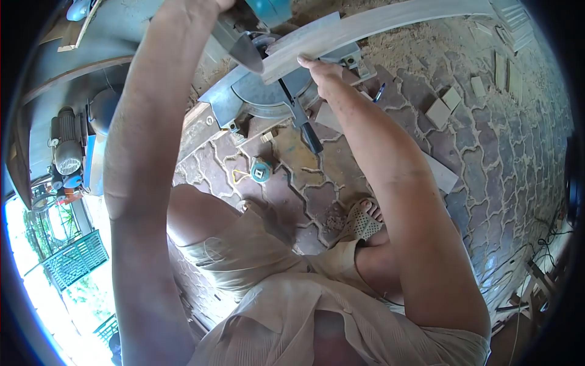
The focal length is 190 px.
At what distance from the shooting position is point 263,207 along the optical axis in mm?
674

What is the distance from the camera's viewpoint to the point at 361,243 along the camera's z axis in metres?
0.372

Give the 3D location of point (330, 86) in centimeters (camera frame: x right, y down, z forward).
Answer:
(7.2, -18.1, 32.9)

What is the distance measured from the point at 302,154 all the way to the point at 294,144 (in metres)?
0.044

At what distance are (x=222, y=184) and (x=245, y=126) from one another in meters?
0.253

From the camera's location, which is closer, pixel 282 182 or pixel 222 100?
pixel 222 100

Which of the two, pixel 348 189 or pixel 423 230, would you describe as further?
pixel 348 189

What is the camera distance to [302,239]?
67.3cm

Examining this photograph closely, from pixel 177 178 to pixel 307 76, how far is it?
29.02 inches

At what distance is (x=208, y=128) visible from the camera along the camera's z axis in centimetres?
53.7

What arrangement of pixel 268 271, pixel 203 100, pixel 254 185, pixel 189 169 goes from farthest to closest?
pixel 189 169 → pixel 254 185 → pixel 203 100 → pixel 268 271

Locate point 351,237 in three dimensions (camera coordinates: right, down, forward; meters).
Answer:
(0.176, 0.177, 0.535)

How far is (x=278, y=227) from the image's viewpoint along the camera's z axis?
2.247ft

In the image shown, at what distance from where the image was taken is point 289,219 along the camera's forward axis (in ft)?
2.170

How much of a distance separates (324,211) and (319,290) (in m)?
0.393

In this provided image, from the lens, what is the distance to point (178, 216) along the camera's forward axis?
11.62 inches

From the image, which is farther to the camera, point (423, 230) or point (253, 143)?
point (253, 143)

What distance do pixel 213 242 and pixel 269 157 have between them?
0.364m

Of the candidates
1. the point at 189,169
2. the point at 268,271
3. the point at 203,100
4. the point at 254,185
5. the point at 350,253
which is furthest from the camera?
the point at 189,169

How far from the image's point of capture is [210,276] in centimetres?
33.6

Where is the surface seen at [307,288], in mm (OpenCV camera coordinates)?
(21, 168, 254)

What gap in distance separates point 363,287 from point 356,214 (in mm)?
311

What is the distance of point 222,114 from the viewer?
50.8 centimetres
